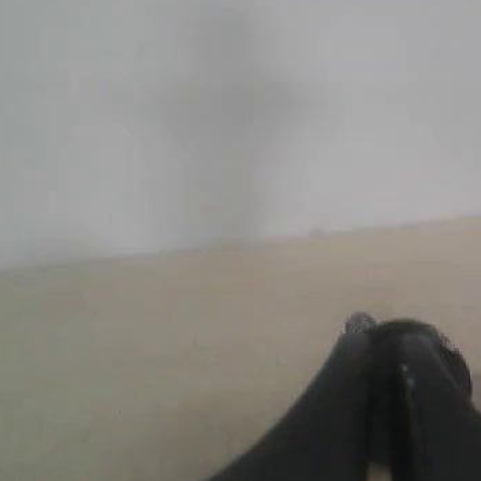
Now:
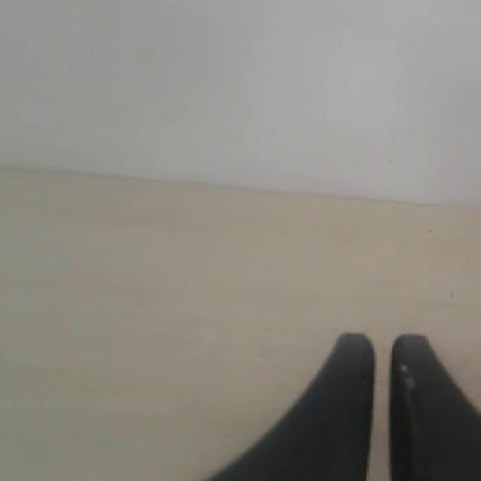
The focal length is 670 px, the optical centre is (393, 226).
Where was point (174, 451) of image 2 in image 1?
out of view
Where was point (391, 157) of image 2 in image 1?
[112, 211]
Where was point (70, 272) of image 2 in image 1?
out of view
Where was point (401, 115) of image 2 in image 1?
[112, 167]
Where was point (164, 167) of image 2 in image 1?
out of view
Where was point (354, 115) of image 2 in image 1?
[59, 175]
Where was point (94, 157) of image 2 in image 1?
out of view
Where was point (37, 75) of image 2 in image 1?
out of view
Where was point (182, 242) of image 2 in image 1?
out of view
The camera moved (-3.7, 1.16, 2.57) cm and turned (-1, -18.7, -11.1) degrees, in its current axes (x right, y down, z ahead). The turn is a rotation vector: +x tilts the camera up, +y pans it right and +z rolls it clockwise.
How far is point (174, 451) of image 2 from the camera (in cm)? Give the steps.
Match in image 1: out of view, so can't triangulate
Depth ≈ 36.0 cm
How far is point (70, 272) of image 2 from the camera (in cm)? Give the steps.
Match in image 1: out of view, so can't triangulate
Depth ≈ 49.7 cm
